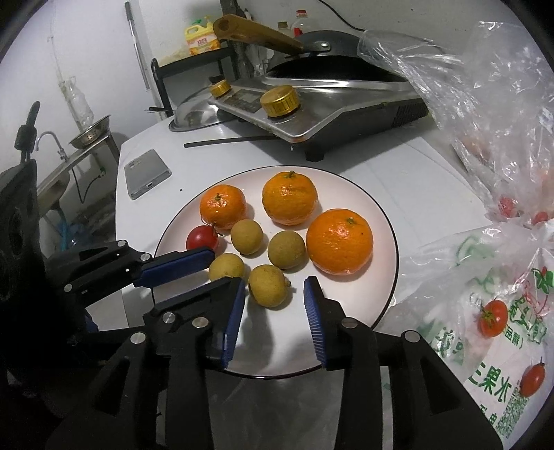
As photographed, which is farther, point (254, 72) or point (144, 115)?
point (144, 115)

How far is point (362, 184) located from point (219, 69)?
3.662 ft

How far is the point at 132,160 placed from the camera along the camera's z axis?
365 mm

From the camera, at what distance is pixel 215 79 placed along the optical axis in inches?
18.18

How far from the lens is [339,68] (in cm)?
26.8

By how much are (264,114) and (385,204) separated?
166mm

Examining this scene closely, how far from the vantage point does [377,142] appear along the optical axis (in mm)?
274

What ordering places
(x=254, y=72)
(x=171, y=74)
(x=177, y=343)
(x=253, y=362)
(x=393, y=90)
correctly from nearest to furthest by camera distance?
(x=177, y=343) → (x=253, y=362) → (x=393, y=90) → (x=171, y=74) → (x=254, y=72)

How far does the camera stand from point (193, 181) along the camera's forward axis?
26.9 cm

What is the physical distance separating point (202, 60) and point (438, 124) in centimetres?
91.2

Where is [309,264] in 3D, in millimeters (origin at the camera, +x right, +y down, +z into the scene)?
(25, 28, 151)

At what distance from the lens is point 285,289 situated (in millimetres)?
126

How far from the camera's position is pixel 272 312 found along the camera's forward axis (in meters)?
0.132

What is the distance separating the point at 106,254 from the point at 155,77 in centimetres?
94.3

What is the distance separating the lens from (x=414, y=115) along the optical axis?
0.953ft

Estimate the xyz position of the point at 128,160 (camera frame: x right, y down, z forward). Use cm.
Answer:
(-35.2, -16.0, 41.0)

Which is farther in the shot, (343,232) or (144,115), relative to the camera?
(144,115)

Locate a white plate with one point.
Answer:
(346, 312)
